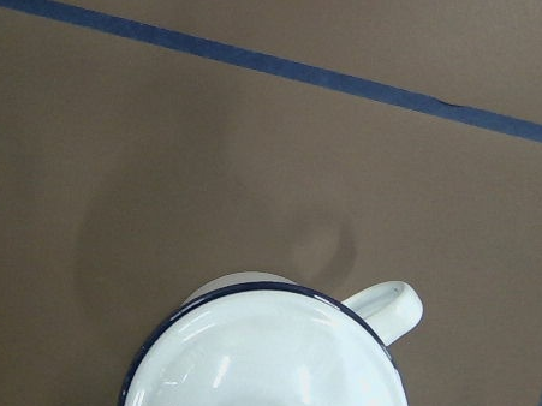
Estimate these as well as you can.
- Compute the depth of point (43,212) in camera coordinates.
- 29.8 cm
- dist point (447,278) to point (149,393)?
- 19.1 cm
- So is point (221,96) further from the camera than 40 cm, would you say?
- no
